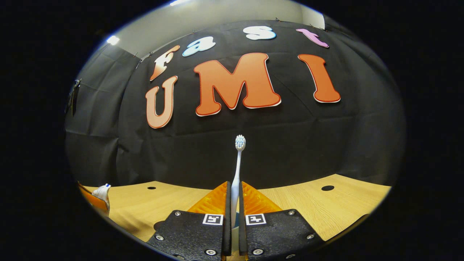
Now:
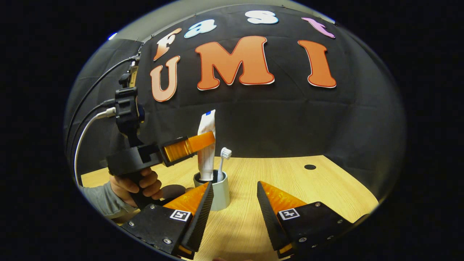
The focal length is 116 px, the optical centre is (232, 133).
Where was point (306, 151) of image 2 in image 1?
[318, 173]
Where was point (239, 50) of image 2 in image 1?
[240, 69]
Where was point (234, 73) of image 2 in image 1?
[237, 95]
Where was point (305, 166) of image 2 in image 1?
[322, 189]
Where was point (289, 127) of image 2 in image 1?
[301, 151]
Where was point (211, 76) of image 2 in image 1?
[211, 99]
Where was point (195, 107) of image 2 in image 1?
[193, 136]
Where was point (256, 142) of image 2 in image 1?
[266, 172]
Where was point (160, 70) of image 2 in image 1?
[156, 91]
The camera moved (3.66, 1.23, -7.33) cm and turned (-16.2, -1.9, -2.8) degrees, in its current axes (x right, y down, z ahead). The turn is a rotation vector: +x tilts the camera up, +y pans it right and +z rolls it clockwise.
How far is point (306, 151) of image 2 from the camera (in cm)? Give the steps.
In image 1: (318, 173)
Lens distortion: too large to triangulate
Depth ≈ 52.2 cm
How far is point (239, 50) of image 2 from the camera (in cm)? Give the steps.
In image 1: (240, 69)
Lens distortion: too large to triangulate
Depth ≈ 41.6 cm
